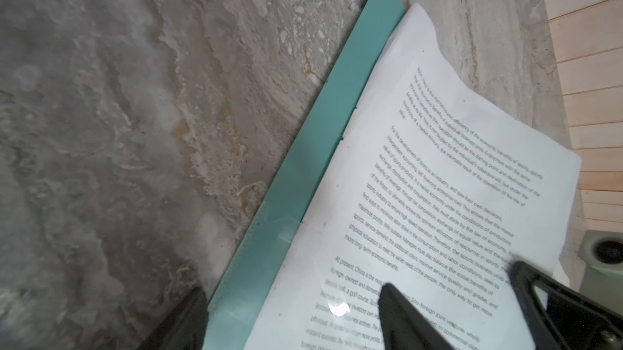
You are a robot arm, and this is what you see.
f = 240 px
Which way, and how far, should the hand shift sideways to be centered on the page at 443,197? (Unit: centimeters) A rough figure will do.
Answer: 11 right
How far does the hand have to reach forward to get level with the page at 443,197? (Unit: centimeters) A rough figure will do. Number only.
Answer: 8
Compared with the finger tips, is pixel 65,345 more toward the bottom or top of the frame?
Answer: bottom
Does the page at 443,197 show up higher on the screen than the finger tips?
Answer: yes
